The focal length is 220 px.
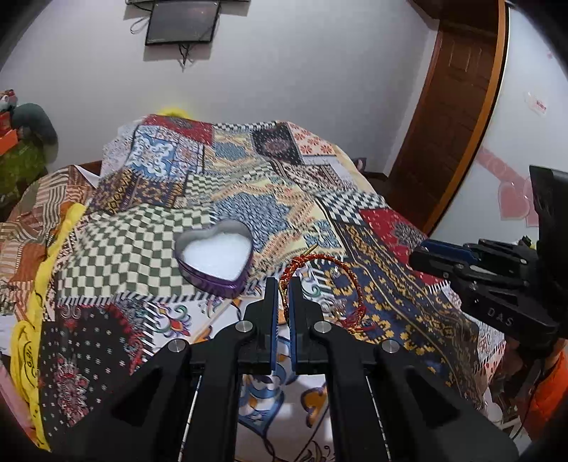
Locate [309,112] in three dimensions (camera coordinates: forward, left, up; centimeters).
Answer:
(145.0, -17.9, 85.8)

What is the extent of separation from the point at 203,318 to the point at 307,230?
0.17 metres

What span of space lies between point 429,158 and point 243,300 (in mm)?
2061

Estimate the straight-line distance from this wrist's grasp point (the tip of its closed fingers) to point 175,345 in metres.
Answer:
0.08

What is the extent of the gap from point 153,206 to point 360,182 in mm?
567

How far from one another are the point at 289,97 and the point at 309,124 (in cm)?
28.7

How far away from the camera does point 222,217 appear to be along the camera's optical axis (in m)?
0.32

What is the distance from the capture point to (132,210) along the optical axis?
0.30 meters

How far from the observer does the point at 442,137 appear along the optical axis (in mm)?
1426

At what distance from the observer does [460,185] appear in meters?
0.94

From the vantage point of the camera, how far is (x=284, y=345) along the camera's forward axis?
165mm

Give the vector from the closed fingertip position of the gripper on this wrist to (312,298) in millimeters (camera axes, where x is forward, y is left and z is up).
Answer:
(86, -29, -37)

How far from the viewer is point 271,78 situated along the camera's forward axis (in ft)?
3.86

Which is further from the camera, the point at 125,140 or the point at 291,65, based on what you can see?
the point at 291,65

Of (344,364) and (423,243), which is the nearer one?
(344,364)

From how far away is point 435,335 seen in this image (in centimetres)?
16.1

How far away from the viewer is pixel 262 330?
80 millimetres

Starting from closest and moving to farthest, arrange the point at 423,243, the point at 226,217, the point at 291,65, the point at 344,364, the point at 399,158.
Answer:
1. the point at 344,364
2. the point at 423,243
3. the point at 226,217
4. the point at 291,65
5. the point at 399,158

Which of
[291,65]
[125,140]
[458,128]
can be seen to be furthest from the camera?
[458,128]

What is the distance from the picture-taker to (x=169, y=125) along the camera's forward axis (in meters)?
0.54

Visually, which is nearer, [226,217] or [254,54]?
[226,217]

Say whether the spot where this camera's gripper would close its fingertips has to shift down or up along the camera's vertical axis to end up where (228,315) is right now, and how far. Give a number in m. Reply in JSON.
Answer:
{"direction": "down", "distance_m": 0.057}

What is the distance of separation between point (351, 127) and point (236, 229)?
1.76 metres

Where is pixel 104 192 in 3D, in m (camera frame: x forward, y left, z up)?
(0.359, 0.401, 0.082)

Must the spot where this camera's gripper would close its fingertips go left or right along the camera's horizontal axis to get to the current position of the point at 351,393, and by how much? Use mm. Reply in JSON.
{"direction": "right", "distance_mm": 19}

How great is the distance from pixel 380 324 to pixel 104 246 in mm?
353

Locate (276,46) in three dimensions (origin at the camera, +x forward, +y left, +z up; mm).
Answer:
(1020, 56, 1154)
